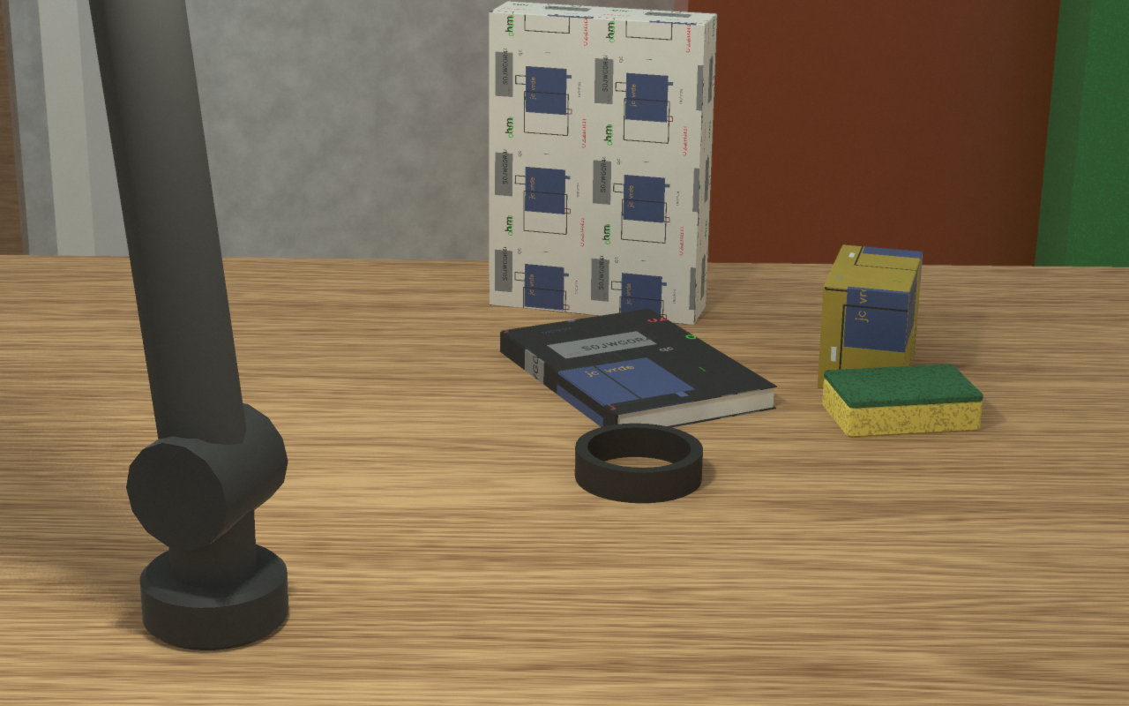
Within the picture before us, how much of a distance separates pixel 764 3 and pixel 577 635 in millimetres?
2547

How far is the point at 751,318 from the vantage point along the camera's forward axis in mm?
1806

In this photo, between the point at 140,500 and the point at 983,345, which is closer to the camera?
the point at 140,500

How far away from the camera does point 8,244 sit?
3.767m

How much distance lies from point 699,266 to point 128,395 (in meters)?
0.521

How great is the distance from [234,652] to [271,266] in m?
0.784

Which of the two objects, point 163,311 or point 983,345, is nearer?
point 163,311

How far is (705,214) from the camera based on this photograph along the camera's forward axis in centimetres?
178.3

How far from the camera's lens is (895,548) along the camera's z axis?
53.25 inches

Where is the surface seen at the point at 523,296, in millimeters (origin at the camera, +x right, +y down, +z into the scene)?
(-38, -51, 1819)

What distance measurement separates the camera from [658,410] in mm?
1545

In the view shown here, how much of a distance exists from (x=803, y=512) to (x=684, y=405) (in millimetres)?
181

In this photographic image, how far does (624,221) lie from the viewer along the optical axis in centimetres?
176.9

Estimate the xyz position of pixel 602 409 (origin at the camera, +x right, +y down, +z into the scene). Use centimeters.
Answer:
(3.0, 4.4, 154.5)

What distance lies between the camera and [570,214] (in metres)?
1.780

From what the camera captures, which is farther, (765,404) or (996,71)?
(996,71)

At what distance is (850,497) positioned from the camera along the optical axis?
4.698 ft
